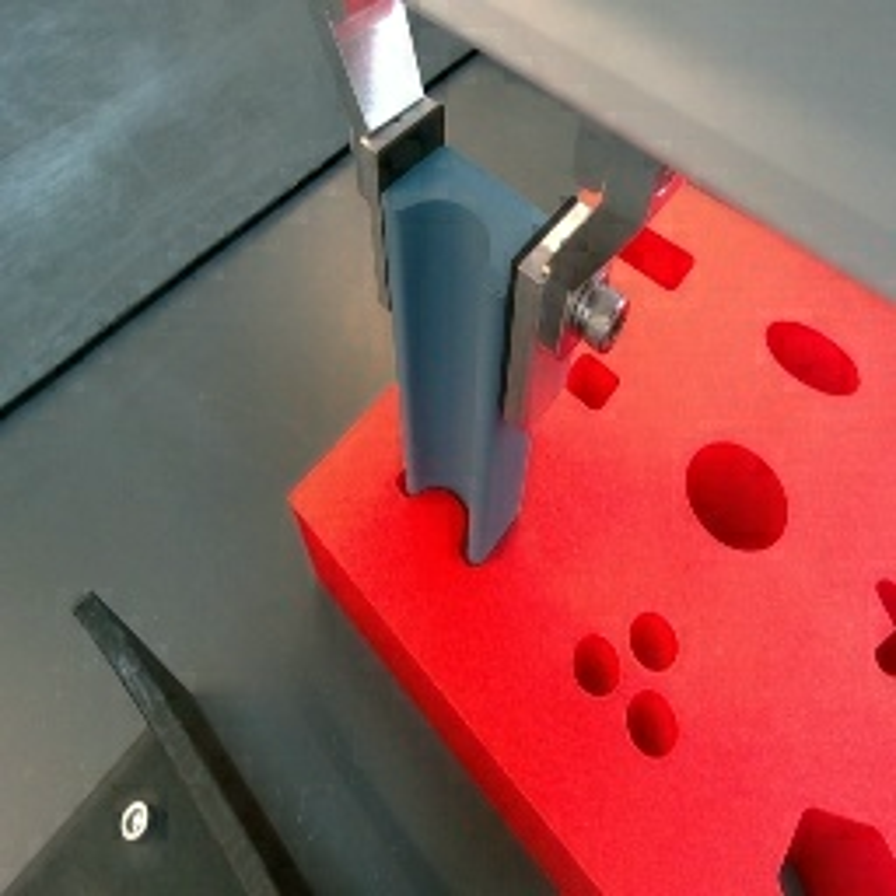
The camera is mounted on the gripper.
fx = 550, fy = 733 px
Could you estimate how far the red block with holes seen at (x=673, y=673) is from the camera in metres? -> 0.17
